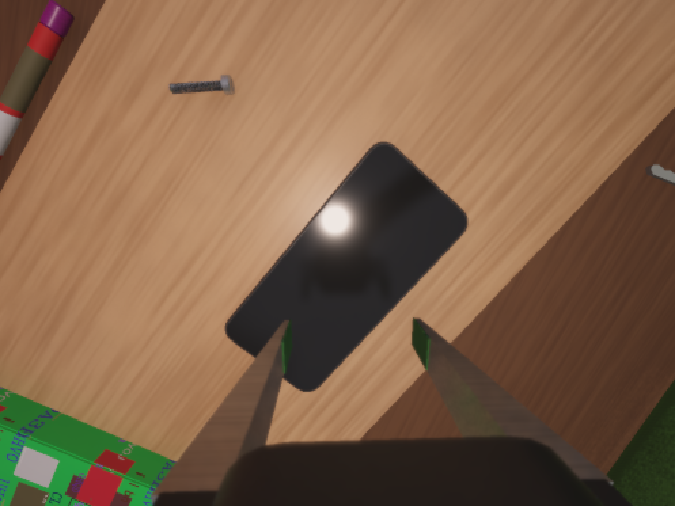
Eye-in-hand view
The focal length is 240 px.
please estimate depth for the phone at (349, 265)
0.151 metres
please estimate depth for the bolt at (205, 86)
0.133 metres
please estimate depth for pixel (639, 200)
0.156 metres
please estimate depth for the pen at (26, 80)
0.133 metres
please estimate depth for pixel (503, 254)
0.159 metres
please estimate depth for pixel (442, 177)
0.150 metres
